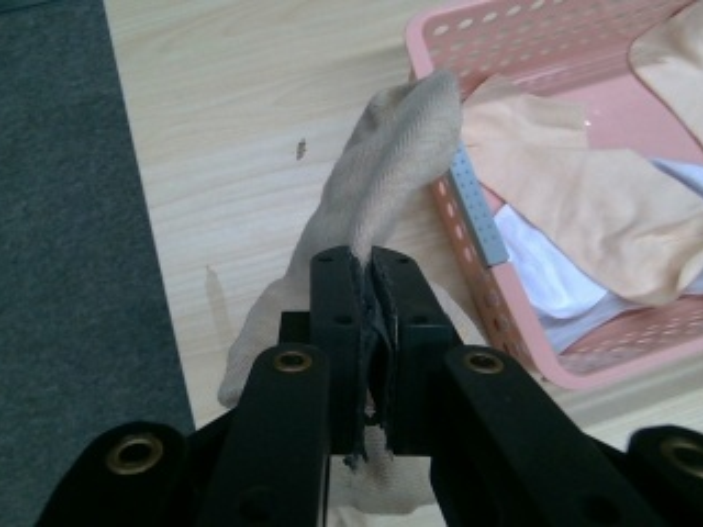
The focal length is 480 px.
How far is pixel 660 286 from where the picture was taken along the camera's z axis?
30.1 cm

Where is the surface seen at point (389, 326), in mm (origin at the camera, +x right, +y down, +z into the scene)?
(7, 11, 87)

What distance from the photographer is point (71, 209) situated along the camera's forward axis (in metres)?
0.935

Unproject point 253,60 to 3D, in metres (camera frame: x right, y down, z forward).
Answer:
(-0.072, -0.149, 0.343)

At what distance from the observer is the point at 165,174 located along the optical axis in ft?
1.047

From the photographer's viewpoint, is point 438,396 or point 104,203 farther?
point 104,203

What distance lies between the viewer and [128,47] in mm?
339

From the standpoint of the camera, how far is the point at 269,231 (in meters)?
0.315

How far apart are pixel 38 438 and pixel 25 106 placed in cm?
69.2

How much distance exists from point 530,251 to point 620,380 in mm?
98

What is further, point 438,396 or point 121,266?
point 121,266

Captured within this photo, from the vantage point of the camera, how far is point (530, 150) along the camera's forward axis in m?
0.331

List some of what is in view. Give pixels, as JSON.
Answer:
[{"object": "beige sock", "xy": [381, 165]}]

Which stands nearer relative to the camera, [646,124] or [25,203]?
[646,124]

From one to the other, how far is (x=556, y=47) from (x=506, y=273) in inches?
7.75

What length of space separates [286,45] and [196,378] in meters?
0.245

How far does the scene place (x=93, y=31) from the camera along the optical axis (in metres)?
1.031

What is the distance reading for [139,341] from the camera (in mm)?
885
